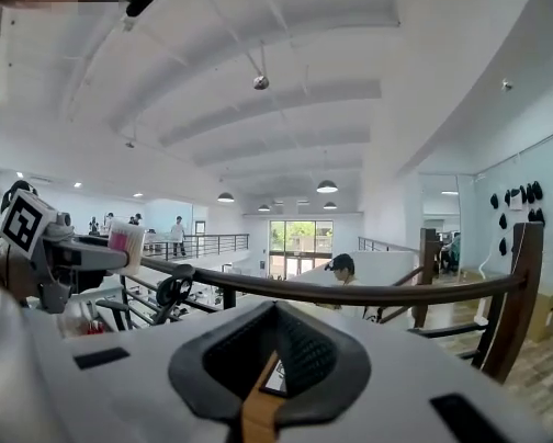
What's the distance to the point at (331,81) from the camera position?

Maybe 2.3 m.

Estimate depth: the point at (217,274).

0.8 m.

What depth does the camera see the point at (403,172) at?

2.2 m from the camera.

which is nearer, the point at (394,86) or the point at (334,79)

The point at (394,86), by the look of it.

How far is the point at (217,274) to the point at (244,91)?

Roughly 3.2 m.

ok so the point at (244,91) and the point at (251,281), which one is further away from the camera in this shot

The point at (244,91) is the farther one.

